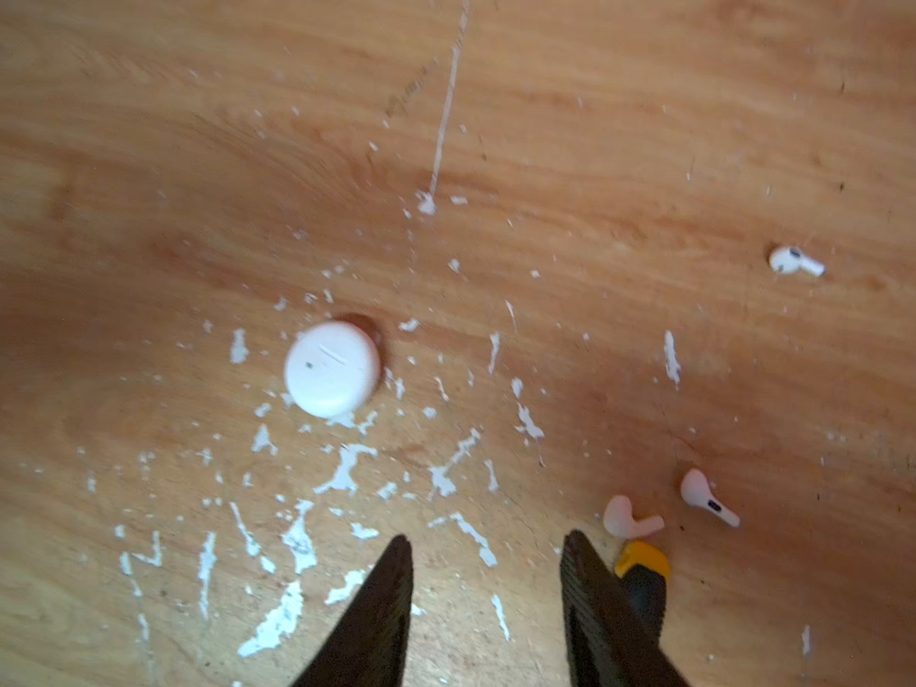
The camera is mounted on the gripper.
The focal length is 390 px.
Which of the round white puck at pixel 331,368 or the small white earbud at pixel 789,261 would come nearer the other if slid rightward in the camera's view?
the round white puck
From the camera's view, the round white puck is not on which side of the small white earbud at pixel 789,261: left or right?
right
